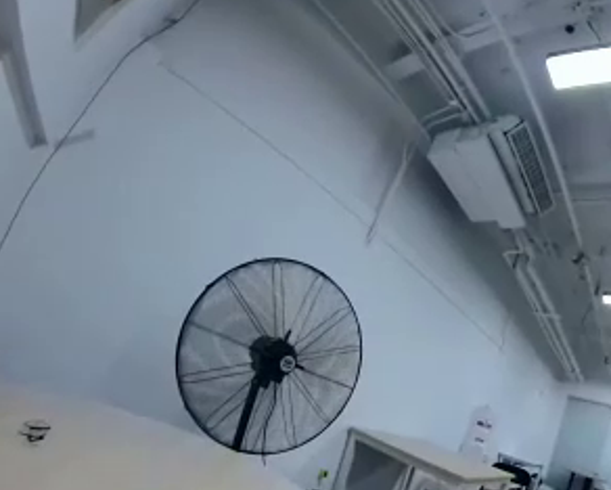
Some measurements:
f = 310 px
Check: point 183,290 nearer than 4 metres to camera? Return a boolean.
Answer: True
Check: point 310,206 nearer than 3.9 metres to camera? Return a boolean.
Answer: True
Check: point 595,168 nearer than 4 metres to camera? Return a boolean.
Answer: True
